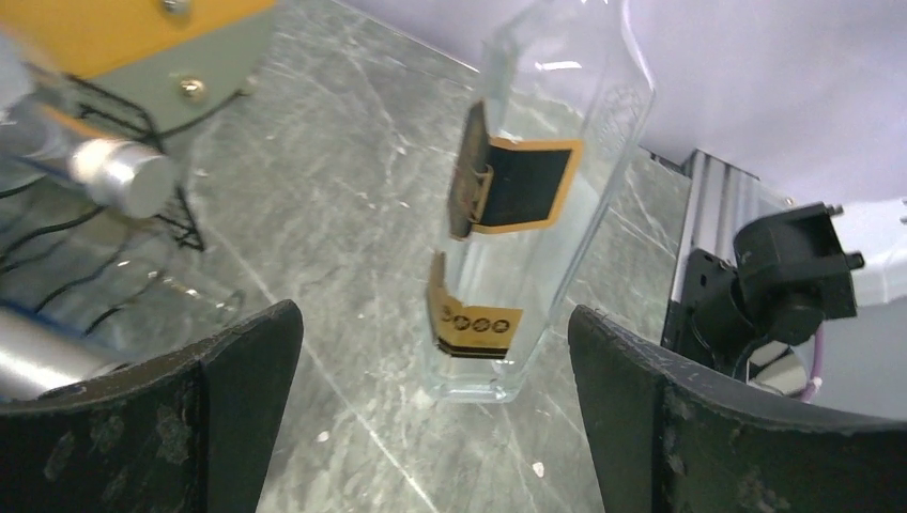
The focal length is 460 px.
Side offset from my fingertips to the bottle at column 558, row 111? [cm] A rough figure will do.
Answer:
5 to the right
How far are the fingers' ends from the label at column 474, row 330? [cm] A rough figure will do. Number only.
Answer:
9
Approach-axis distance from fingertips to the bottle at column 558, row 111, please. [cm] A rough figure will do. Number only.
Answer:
8
